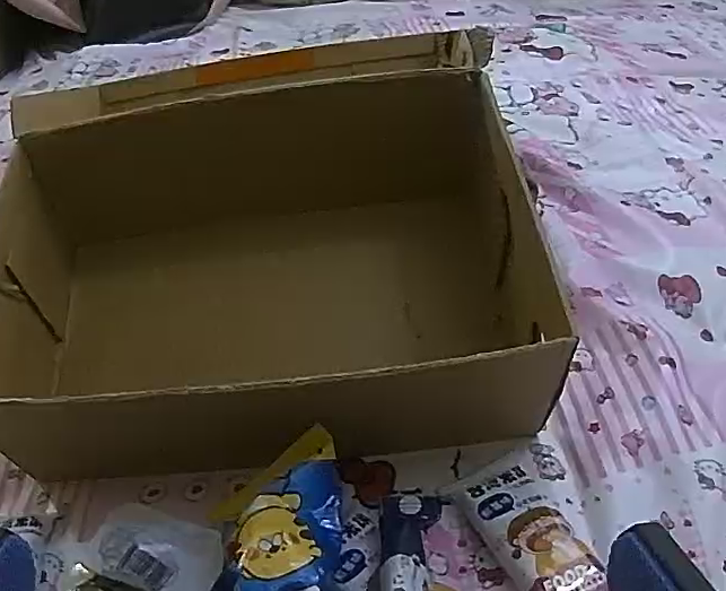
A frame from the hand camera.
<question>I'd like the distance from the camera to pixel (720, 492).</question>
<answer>29 centimetres or so.</answer>
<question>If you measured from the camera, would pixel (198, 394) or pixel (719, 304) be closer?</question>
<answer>I'd say pixel (198, 394).</answer>
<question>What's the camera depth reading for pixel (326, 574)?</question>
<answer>Roughly 26 centimetres.</answer>
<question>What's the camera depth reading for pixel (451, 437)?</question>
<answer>It's about 34 centimetres away.</answer>
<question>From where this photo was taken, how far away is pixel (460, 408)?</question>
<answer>Close to 31 centimetres.</answer>
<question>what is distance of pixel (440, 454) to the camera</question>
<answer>Somewhere near 35 centimetres.</answer>
